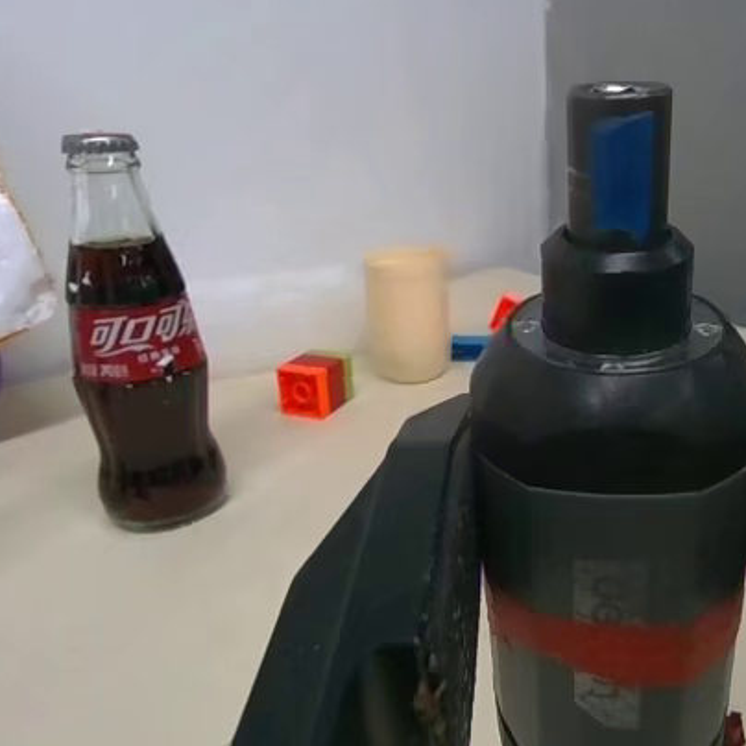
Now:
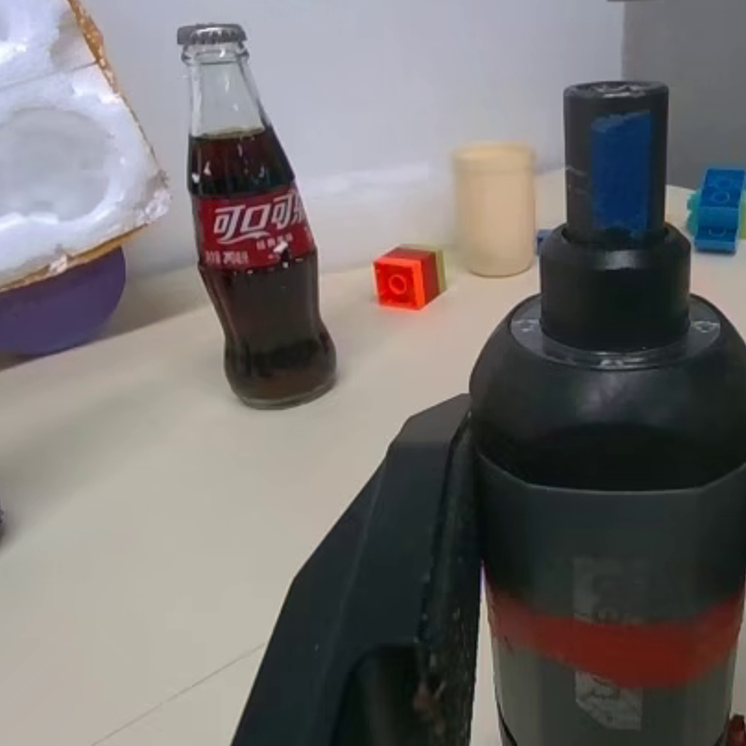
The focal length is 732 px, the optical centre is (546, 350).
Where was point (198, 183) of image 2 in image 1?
[76, 293]
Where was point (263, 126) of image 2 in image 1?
[152, 235]
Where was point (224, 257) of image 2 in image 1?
[101, 370]
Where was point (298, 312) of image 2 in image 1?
[183, 428]
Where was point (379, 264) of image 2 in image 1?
[282, 372]
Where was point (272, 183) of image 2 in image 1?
[159, 294]
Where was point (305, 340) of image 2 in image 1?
[189, 457]
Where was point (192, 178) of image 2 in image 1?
[70, 287]
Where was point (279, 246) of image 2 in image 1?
[164, 359]
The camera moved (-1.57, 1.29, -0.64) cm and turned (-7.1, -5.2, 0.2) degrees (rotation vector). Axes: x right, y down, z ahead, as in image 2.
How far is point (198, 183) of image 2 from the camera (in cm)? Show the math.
In image 1: (76, 293)
Lens distortion: small
With the camera's turn undone = (76, 293) rotated by (7.1, 5.2, -0.2) degrees = (158, 207)
Disparity in x = 158 − 198 = -40 px
Pixels from centre = 158 − 546 = -388 px
Depth = (focal length × move right − pixels from centre × move ahead) / disparity = (732 × (-1.57) − (-388) × (-0.64)) / (-40) = (-1149.24 − 248.32) / (-40) = -1397.56 / (-40) = 34.9 cm
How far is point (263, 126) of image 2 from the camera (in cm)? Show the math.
In image 1: (152, 235)
Lens distortion: small
With the camera's turn undone = (152, 235) rotated by (7.1, 5.2, -0.2) degrees = (224, 148)
Disparity in x = 224 − 263 = -39 px
Pixels from centre = 224 − 546 = -322 px
Depth = (focal length × move right − pixels from centre × move ahead) / disparity = (732 × (-1.57) − (-322) × (-0.64)) / (-39) = (-1149.24 − 206.08) / (-39) = -1355.32 / (-39) = 34.8 cm
